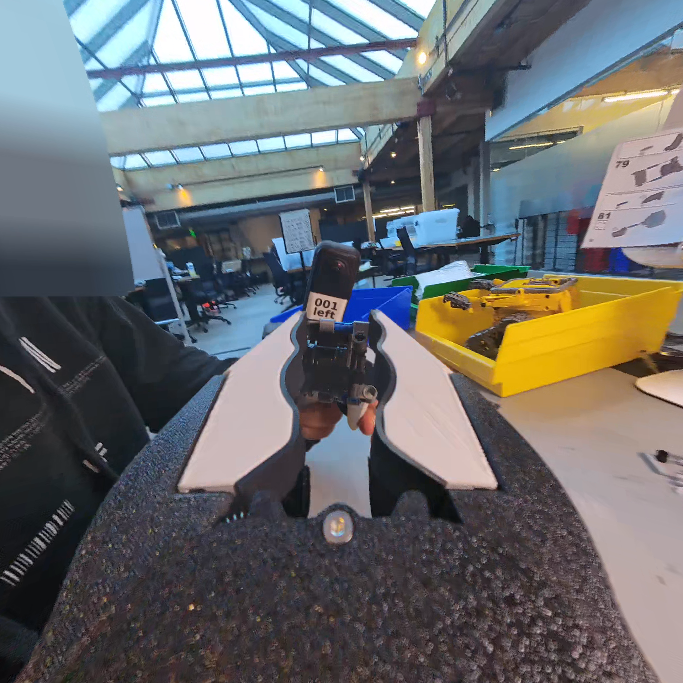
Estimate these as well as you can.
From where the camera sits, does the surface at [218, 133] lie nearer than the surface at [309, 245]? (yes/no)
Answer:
no
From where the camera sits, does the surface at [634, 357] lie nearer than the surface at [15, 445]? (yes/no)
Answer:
no
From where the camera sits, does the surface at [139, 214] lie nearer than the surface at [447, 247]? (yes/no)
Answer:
yes
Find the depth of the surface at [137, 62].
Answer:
4.43 meters
